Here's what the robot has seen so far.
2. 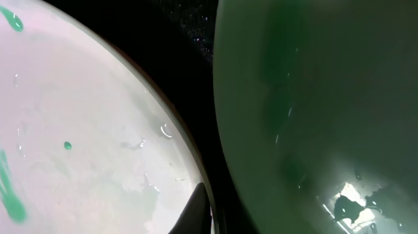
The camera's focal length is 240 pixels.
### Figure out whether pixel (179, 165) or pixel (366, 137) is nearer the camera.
pixel (366, 137)

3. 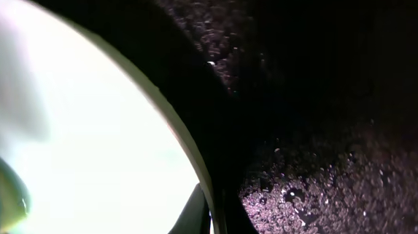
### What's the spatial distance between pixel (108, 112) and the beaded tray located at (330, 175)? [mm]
90

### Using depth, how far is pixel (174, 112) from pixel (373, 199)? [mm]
77

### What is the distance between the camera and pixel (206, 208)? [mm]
73

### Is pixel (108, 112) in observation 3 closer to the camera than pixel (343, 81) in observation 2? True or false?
False

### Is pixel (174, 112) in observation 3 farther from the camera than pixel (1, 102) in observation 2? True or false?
False

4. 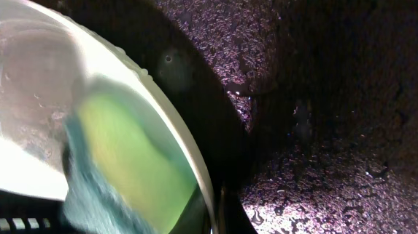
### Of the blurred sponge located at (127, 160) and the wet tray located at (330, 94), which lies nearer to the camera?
wet tray

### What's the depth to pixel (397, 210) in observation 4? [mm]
76

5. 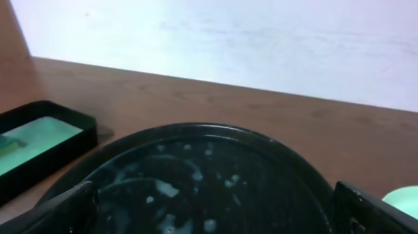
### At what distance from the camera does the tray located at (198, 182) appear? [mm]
328

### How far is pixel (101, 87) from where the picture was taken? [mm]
640

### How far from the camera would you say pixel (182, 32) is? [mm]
633

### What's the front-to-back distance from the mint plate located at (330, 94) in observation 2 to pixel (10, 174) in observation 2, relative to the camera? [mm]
51

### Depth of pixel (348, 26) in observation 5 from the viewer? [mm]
483

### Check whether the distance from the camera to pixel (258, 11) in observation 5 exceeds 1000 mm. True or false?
False

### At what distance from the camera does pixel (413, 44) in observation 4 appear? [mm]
62

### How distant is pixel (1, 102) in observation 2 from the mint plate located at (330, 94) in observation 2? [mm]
144

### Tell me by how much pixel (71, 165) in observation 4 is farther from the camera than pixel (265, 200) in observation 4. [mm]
37

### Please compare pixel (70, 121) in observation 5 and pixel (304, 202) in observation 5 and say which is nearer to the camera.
pixel (304, 202) in observation 5

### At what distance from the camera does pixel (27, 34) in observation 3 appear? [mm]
96

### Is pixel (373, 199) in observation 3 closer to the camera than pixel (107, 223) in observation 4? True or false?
True

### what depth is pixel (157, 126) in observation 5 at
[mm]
424

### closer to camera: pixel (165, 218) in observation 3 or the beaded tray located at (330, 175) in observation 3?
beaded tray located at (330, 175) in observation 3

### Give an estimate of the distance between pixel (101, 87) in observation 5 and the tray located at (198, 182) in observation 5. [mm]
450

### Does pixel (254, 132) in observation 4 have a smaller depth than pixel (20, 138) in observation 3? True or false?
True

